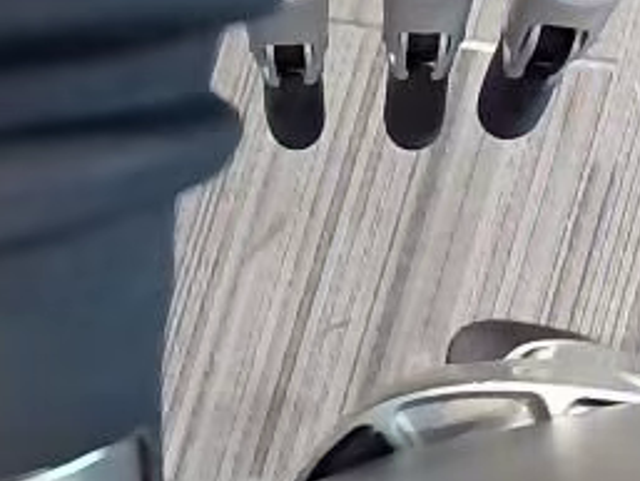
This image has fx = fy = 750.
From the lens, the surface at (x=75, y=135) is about 4.6 cm away.
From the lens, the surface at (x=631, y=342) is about 52.2 cm away.
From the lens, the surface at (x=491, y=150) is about 58.2 cm away.
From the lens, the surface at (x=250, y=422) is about 56.6 cm away.
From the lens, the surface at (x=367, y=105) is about 61.0 cm away.
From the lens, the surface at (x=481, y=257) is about 56.0 cm away.
